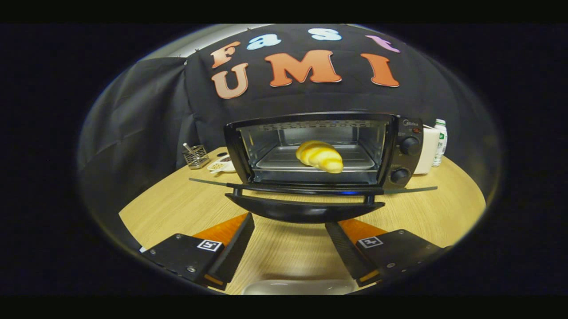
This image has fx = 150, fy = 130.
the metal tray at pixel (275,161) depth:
32.1cm
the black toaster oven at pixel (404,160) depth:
19.1cm
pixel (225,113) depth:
82.6cm
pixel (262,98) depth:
72.7cm
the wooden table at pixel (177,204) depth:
30.5cm
